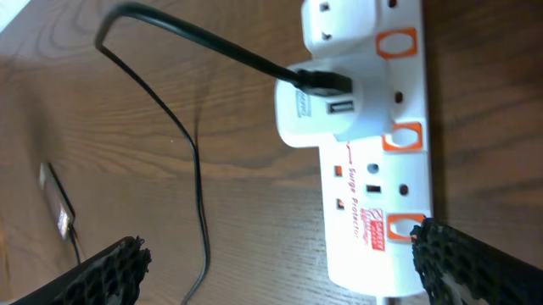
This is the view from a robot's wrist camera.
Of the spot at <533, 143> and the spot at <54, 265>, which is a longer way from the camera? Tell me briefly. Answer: The spot at <54, 265>, I'd say.
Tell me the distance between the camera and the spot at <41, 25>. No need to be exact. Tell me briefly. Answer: It's 54cm away.
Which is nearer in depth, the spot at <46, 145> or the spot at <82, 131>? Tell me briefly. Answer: That would be the spot at <82, 131>.
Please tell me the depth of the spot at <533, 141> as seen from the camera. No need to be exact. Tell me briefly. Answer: Close to 14cm.
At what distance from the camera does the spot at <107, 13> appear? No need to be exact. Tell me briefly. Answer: That's 38cm.
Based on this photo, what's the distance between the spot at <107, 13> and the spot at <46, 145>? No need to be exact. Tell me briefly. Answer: approx 37cm
